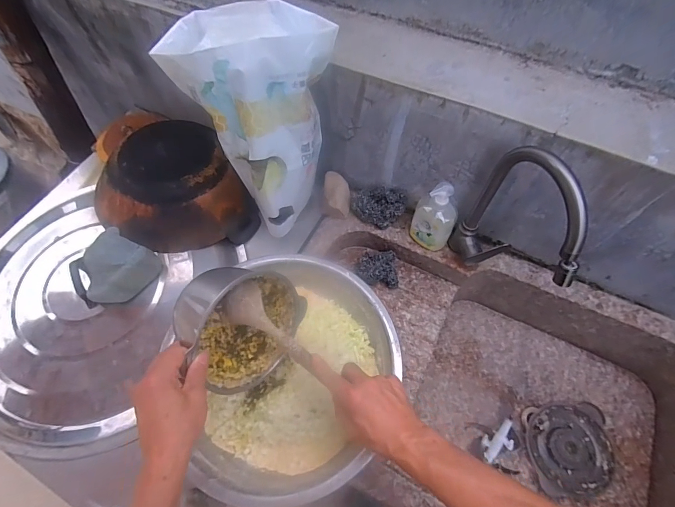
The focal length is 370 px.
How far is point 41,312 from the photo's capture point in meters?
0.755

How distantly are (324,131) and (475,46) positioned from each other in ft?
1.075

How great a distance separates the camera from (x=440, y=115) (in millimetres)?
618

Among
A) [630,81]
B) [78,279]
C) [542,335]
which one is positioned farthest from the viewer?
[542,335]

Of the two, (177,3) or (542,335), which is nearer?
(177,3)

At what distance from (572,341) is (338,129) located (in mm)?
754

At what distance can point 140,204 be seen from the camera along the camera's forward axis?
0.757 metres

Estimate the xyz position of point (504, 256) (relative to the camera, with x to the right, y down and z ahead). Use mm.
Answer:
(372, 6, 816)

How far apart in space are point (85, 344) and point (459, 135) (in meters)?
0.796

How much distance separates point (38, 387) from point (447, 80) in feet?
3.092

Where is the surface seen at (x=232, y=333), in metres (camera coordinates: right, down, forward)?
(-0.168, 0.128, 0.585)

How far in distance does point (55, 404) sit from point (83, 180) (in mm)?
608

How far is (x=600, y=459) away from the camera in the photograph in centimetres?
78.6

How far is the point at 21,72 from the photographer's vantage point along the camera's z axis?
1015 millimetres

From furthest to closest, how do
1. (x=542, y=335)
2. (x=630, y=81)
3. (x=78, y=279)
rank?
(x=542, y=335)
(x=78, y=279)
(x=630, y=81)

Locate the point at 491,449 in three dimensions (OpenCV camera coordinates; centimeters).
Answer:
(32.4, 41.1, 76.7)

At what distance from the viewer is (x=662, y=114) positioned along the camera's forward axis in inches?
21.59

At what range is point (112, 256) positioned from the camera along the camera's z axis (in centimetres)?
72.1

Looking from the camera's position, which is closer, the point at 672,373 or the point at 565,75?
the point at 565,75

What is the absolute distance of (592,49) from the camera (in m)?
0.557

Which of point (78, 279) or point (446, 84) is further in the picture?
point (78, 279)

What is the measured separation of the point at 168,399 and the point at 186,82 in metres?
0.437

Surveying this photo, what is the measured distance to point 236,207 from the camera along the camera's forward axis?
83.9cm
